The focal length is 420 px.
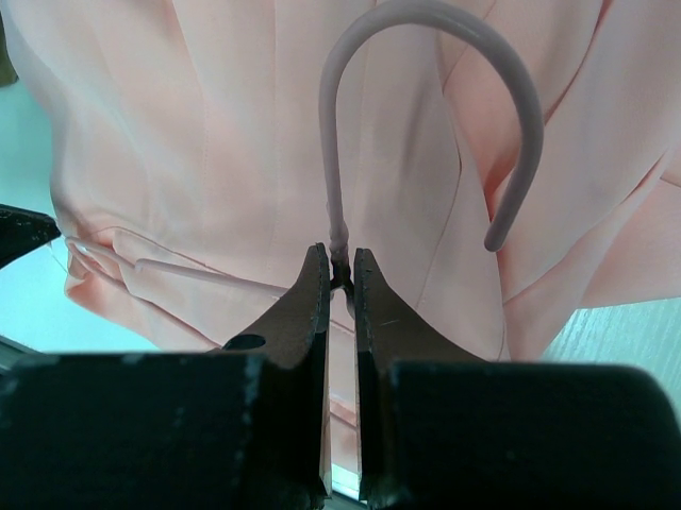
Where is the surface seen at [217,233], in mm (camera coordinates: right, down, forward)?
(-82, -6, 276)

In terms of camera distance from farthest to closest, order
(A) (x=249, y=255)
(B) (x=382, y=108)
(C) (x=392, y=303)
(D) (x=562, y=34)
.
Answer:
(A) (x=249, y=255) > (B) (x=382, y=108) > (D) (x=562, y=34) > (C) (x=392, y=303)

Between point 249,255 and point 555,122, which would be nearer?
point 555,122

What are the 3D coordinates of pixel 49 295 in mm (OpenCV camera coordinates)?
(-238, 45, 338)

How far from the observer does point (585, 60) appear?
17.5 centimetres

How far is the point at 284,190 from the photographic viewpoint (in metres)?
0.251

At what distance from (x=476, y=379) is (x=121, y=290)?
0.330 m

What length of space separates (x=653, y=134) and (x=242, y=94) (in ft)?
0.646

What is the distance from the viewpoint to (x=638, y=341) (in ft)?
0.712

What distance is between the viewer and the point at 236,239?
272 mm

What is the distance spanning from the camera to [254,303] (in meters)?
0.260

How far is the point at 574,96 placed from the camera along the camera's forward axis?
181 mm

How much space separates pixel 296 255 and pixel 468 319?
10.0 centimetres

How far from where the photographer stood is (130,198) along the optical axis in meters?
0.291

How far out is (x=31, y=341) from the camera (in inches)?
14.07

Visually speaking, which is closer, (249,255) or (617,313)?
(617,313)

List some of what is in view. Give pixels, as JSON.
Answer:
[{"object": "pink wire hanger", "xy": [329, 159]}]

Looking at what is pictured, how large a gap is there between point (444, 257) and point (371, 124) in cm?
8.0
